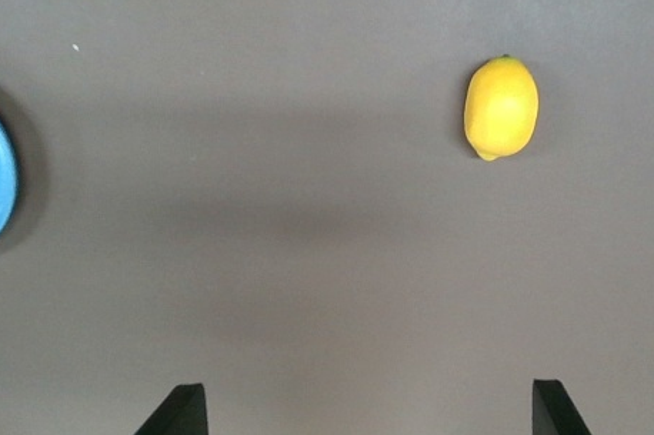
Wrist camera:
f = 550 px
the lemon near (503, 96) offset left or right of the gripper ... right 94 millimeters
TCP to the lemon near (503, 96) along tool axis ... 307 millimeters
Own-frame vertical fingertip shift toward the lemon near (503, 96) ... up
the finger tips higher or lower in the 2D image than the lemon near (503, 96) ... lower
